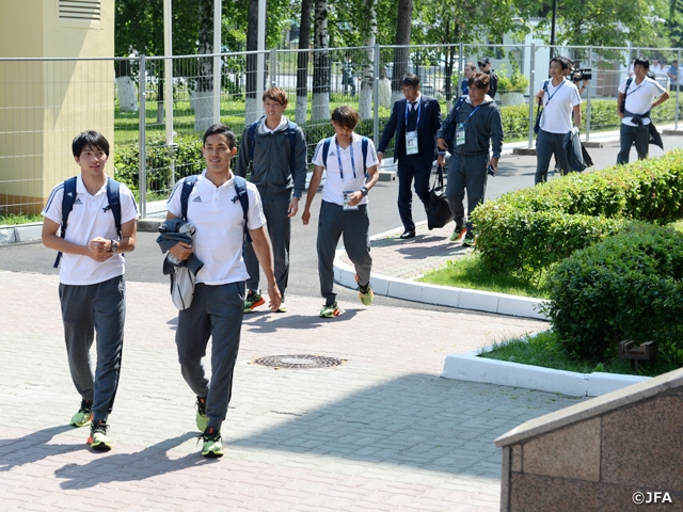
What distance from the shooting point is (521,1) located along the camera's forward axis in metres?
40.5

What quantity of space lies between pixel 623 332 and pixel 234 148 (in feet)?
9.66

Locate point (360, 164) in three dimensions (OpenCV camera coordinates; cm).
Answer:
(16, -78, 989)

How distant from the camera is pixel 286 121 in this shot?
9898mm

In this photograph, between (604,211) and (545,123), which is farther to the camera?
(545,123)

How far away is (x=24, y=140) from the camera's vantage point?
15.1 m

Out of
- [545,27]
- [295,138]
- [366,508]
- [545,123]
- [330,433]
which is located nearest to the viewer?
[366,508]

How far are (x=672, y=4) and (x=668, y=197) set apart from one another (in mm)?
51168

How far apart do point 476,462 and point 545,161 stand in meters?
9.24

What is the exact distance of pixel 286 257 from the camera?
10.2 meters

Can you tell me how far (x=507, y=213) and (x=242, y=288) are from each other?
4990 mm

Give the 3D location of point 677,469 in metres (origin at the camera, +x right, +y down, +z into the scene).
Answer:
(1.30, 0.83, 4.51)

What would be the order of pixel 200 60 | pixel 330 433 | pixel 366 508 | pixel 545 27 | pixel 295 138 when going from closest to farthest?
pixel 366 508 → pixel 330 433 → pixel 295 138 → pixel 200 60 → pixel 545 27

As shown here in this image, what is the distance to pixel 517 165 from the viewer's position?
74.5 feet

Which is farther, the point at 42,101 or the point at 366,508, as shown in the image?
the point at 42,101

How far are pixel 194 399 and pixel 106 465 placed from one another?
1.38 m

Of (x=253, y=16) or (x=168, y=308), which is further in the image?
(x=253, y=16)

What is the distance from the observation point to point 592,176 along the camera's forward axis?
41.6 ft

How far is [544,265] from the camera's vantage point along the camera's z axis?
1080 centimetres

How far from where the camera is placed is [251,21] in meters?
27.1

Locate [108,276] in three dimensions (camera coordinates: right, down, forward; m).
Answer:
(-1.30, 0.12, 6.47)

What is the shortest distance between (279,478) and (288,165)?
452cm

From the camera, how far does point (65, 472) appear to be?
5949 mm
